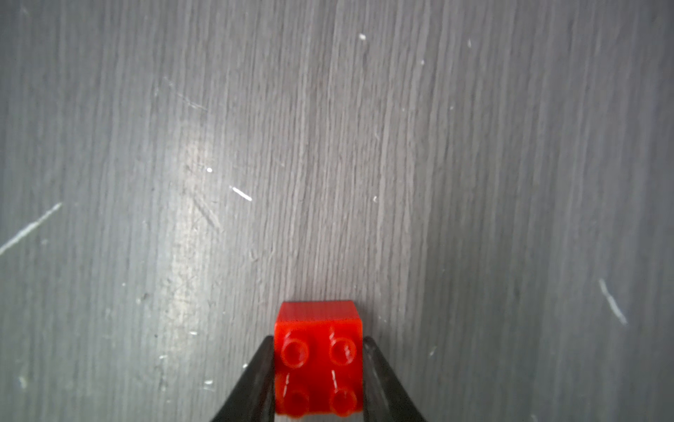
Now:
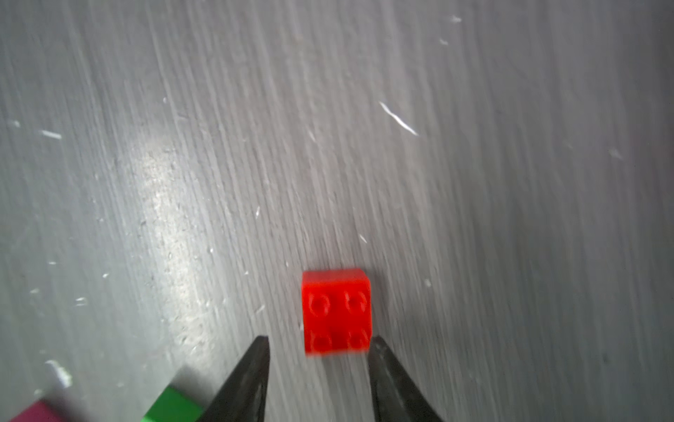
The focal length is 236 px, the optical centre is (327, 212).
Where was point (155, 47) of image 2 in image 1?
[385, 135]
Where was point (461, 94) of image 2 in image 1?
out of view
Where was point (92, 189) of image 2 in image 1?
[265, 265]
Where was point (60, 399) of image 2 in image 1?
out of view
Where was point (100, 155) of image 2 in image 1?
[286, 231]
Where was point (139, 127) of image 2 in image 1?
[339, 215]
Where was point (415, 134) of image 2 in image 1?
[630, 324]
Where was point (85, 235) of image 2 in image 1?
[239, 312]
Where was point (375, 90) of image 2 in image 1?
[602, 262]
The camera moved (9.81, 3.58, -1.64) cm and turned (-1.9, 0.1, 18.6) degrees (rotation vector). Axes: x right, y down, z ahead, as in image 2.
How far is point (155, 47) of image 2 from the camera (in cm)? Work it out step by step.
Match in image 1: (385, 135)
Lens distortion: small, but non-square pixels can throw off triangulation
Estimated depth ≈ 11.6 cm
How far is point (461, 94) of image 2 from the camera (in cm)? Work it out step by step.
Match in image 1: out of view, so can't triangulate
Estimated depth ≈ 12.5 cm
